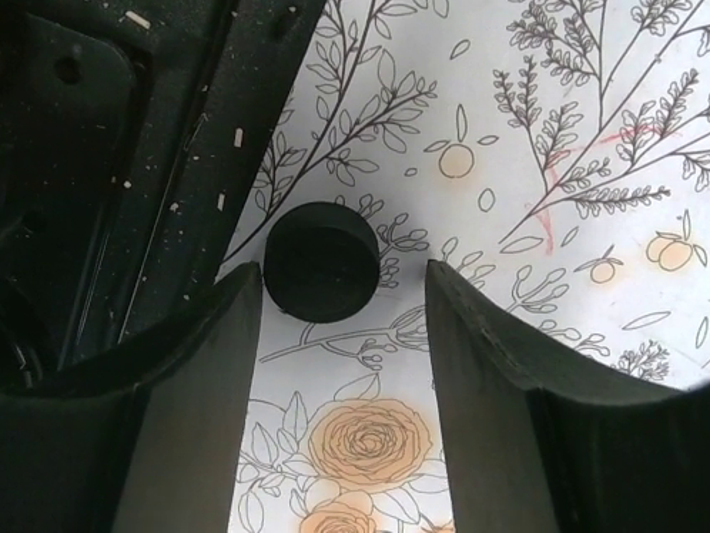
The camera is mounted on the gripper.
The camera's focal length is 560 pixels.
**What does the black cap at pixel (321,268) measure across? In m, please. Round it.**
0.03 m

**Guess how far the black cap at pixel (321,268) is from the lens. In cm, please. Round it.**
14 cm

